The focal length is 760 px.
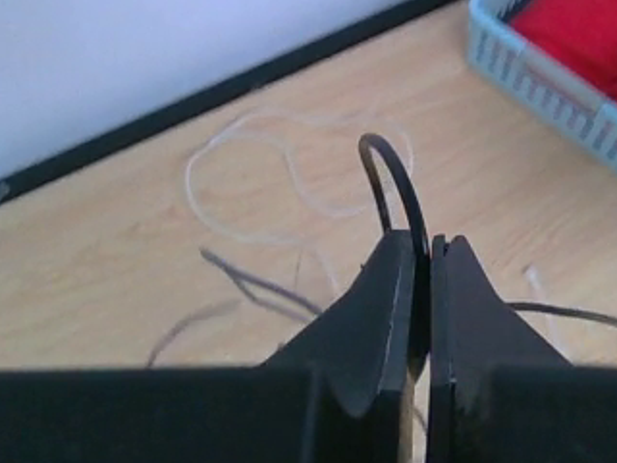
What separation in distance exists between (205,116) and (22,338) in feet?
0.73

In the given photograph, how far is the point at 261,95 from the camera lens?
668 mm

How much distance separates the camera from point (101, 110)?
2.143 feet

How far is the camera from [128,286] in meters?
0.59

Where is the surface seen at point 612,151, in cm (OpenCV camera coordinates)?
(25.9, -6.8, 61.4)

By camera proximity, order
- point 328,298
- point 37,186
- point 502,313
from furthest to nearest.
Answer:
point 37,186
point 328,298
point 502,313

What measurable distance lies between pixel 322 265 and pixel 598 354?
0.23m

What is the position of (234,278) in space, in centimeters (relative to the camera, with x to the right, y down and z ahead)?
(-5.5, 3.5, 59.7)

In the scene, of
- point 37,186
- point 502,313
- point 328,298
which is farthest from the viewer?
point 37,186

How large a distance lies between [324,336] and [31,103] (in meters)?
0.57

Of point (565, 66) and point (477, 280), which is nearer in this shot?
point (477, 280)

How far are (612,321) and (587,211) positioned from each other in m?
0.10

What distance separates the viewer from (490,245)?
60.7 centimetres

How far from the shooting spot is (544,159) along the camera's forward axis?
64.1 centimetres

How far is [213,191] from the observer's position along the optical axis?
628mm

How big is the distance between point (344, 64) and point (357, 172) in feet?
0.37

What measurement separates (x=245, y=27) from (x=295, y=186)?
148 mm

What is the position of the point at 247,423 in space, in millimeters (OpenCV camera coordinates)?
(-3, 8, 34)

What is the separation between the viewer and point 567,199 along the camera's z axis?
62.3 cm

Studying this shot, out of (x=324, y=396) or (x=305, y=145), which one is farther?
(x=305, y=145)

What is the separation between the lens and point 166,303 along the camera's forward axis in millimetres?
589

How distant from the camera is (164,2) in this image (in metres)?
0.58

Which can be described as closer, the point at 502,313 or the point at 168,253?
the point at 502,313
